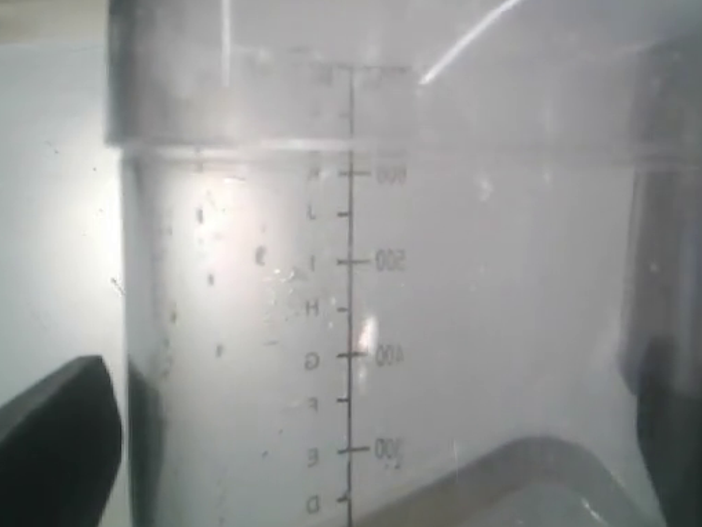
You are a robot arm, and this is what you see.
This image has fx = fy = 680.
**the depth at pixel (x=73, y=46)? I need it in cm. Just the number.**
85.0

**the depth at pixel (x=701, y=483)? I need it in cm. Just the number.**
10.1

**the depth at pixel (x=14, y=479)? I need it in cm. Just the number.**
8.7

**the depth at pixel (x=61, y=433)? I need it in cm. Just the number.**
9.8

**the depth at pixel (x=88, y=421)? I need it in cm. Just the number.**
10.6

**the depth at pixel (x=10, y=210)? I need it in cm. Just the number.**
44.8

